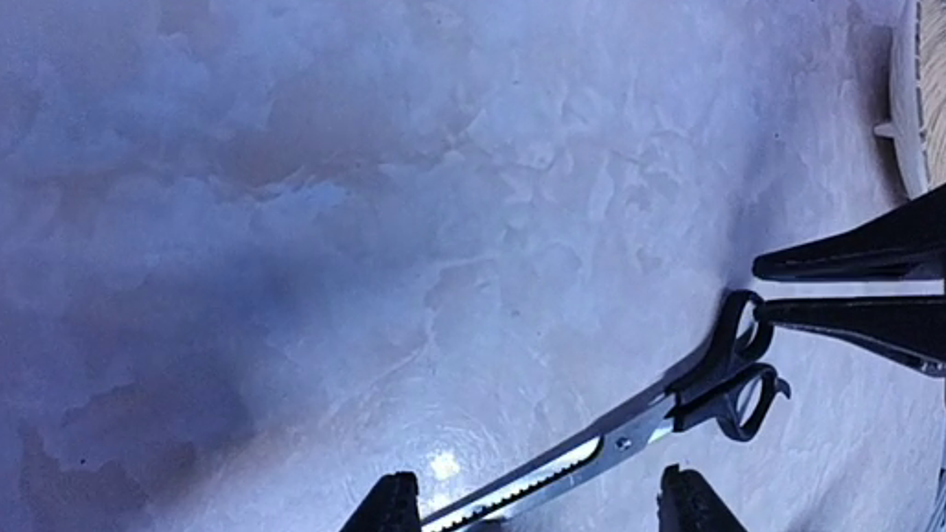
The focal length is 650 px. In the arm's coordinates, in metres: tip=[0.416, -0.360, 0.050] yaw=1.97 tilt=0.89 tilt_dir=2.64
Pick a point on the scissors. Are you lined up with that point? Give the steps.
Scissors: pixel (733, 389)
Going straight down, the gripper lands at: (403, 440)
Error right in the picture ~ 0.119 m
Error up in the picture ~ -0.013 m (measured in the arm's xy plane; from this camera angle, the point appears above the landing spot)
Picture right, in the arm's axes = (cos(yaw), sin(yaw)) = (cos(1.97), sin(1.97)) = (-0.389, 0.921)
Picture up, in the arm's axes = (-sin(yaw), cos(yaw)) = (-0.921, -0.389)
Move = error right * picture right + error up * picture up = 0.119 * (-0.389, 0.921) + (-0.013) * (-0.921, -0.389) = (-0.034, 0.115) m
Goal = tip + move = (0.416, -0.360) + (-0.034, 0.115) = (0.382, -0.245) m
Distance to move = sqrt((-0.034)**2 + 0.115**2) = 0.120 m
Lined up (within 0.02 m)? 0.120 >= 0.02, so no
